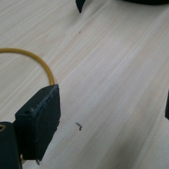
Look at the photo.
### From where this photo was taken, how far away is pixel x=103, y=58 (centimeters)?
18.3 cm

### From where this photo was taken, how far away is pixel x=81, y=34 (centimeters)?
20.9 cm

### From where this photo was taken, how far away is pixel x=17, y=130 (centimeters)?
7.0 cm

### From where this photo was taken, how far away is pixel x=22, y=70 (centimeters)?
19.2 cm

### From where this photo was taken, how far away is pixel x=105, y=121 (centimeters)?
14.4 cm

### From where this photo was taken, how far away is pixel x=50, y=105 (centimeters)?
8.5 cm

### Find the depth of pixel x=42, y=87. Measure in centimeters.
17.3 cm

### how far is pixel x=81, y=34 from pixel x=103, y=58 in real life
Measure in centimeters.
5.2 cm

